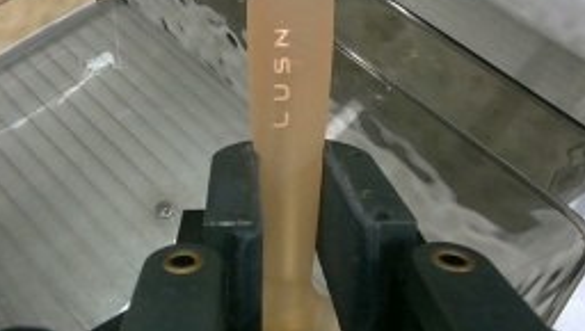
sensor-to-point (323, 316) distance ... 9.1 centimetres
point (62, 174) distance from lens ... 22.4 centimetres
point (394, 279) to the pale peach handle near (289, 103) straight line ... 3.2 centimetres
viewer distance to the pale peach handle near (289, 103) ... 8.1 centimetres
